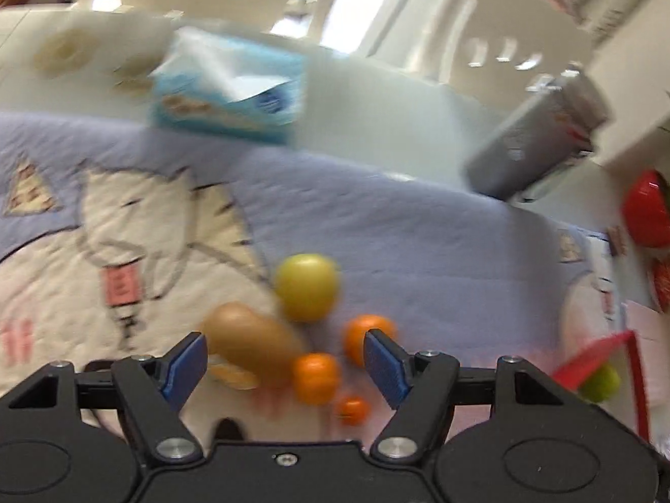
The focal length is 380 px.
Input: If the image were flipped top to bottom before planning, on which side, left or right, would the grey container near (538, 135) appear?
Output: Right.
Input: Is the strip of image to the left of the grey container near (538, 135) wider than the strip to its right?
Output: Yes.
